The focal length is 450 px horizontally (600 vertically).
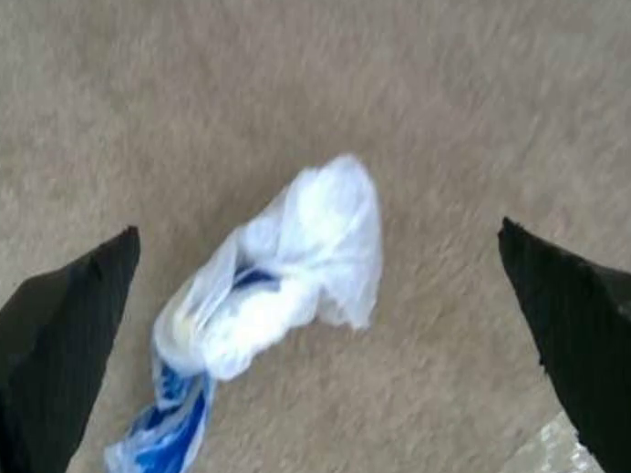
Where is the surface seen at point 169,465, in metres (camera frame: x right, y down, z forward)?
(-0.086, 0.100, 0.250)

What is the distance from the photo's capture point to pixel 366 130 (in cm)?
32.3

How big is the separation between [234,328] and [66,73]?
182 millimetres

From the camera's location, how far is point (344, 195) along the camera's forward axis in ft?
0.893

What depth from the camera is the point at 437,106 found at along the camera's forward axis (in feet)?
1.098

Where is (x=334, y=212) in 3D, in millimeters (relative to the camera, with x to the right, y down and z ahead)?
(11, -11, 269)

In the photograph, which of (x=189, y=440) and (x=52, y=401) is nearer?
(x=52, y=401)

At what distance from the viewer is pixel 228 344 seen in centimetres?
23.6

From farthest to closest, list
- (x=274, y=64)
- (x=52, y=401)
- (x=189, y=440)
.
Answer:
(x=274, y=64), (x=189, y=440), (x=52, y=401)

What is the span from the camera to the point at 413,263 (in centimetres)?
31.8

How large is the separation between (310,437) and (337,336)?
2.09 inches

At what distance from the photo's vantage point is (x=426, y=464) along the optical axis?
304mm

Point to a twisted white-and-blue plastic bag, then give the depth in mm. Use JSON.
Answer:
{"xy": [275, 300], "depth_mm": 251}

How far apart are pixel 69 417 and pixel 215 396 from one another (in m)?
0.208

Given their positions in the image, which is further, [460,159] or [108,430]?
[460,159]

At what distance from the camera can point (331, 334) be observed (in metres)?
0.302

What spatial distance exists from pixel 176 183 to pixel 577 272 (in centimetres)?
25.0

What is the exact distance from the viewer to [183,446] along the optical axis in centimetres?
25.5
